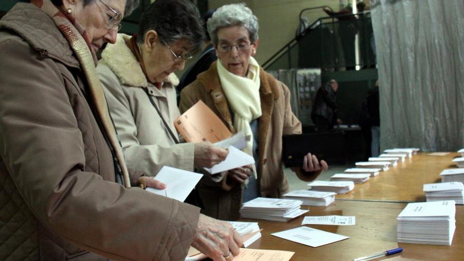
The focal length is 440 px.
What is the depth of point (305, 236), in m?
1.542
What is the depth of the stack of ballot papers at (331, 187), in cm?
239.5
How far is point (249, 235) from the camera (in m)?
1.592
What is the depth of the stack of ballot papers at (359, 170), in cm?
296.1
